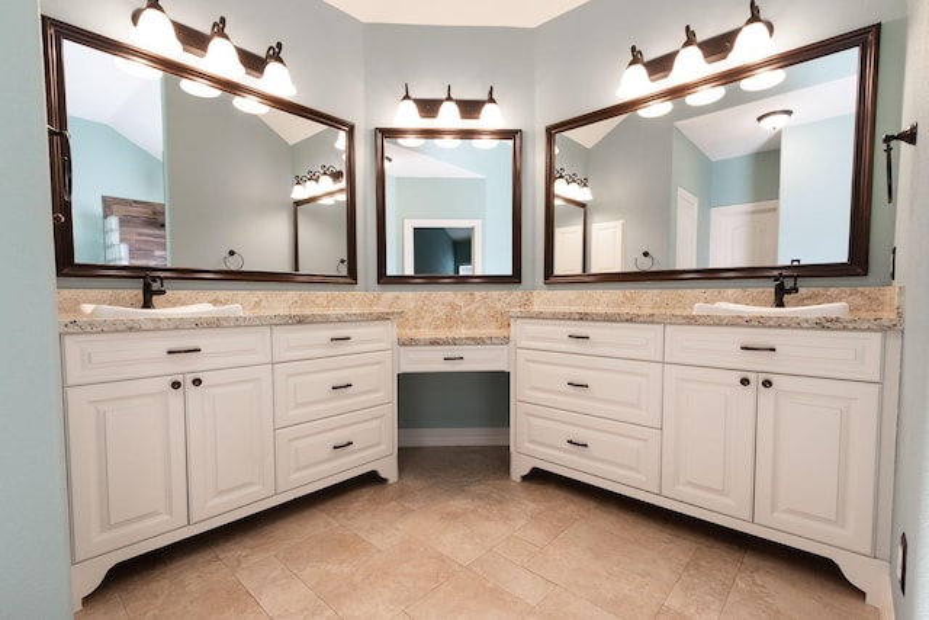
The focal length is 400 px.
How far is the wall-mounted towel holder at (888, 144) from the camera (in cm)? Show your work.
Edge pixels: (890, 134), (890, 203)
Real size ≈ 21.1 cm
Size in pixels = 203 - 134 = 69 px
Depth = focal length × real size / size in pixels = 400 × 21.1 / 69 = 122.3 cm
